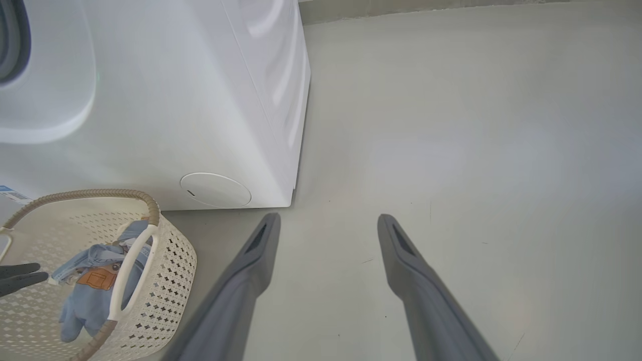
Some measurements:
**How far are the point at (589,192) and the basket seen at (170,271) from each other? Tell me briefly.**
The distance is about 610 mm.

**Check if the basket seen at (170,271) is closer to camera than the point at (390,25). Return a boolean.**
True

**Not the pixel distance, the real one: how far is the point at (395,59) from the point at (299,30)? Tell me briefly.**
257 mm

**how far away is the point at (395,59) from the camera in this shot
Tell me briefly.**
The depth is 612 mm.

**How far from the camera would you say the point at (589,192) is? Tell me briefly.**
352 mm or so.

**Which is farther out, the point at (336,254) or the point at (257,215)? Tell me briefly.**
The point at (257,215) is the more distant one.

